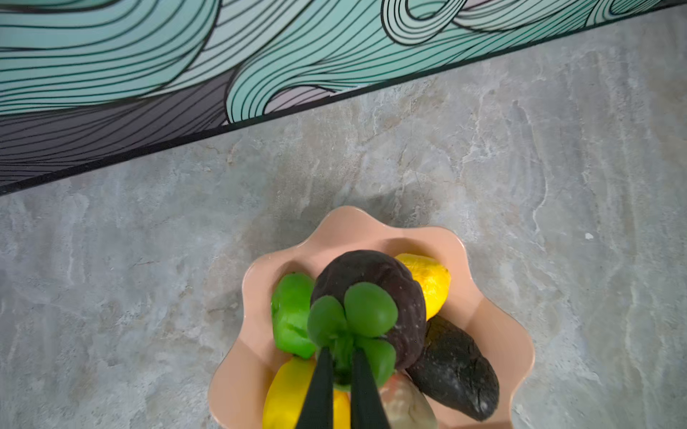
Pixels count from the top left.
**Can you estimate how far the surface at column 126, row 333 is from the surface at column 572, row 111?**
roughly 59.9 cm

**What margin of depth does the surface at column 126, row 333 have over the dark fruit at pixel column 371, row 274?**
roughly 15.9 cm

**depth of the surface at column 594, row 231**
roughly 27.4 cm

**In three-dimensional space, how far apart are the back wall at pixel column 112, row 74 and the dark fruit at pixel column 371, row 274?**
roughly 34.3 cm

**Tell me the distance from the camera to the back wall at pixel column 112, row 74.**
roughly 25.9 cm

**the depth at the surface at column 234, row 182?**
roughly 31.1 cm

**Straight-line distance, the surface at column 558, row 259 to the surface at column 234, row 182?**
roughly 39.0 cm

